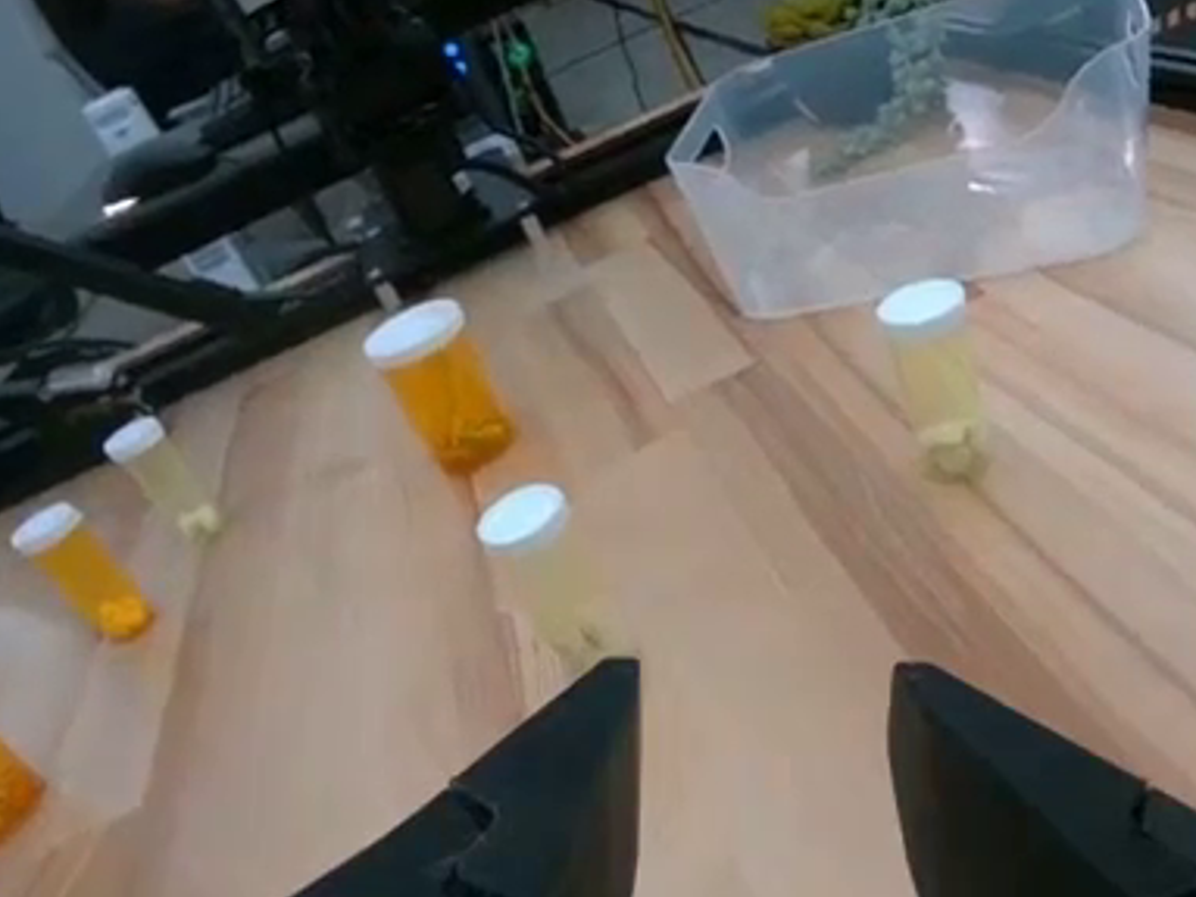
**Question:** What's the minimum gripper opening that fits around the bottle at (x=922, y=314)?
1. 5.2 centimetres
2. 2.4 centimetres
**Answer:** 2. 2.4 centimetres

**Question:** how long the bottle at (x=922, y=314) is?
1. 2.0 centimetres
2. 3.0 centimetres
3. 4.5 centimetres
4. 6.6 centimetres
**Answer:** 4. 6.6 centimetres

